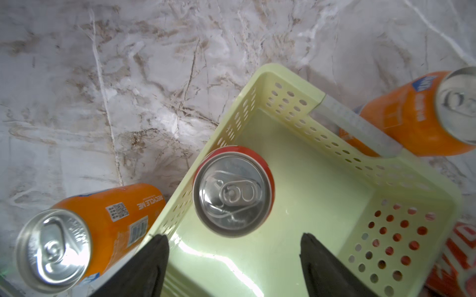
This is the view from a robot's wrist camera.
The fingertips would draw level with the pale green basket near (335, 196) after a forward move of 0.111 m.
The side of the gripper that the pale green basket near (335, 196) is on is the right.
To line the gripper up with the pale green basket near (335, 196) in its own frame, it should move 0.133 m to the right and 0.065 m down.
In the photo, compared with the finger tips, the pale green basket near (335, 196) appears higher.
